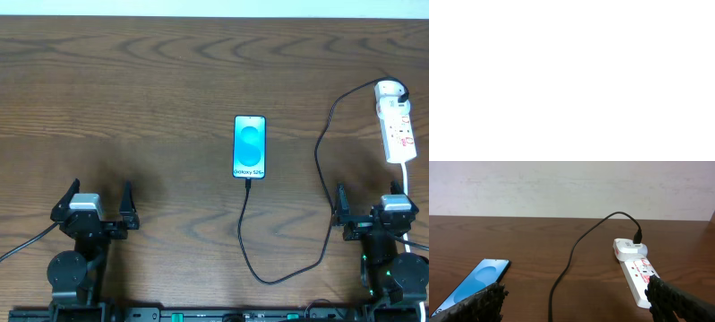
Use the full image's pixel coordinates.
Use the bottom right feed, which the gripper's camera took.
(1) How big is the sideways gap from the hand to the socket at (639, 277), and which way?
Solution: 140 mm to the right, approximately.
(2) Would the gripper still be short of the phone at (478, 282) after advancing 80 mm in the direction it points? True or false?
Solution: true
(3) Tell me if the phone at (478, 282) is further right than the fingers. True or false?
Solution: false
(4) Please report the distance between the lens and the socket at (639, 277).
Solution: Close to 296 mm.
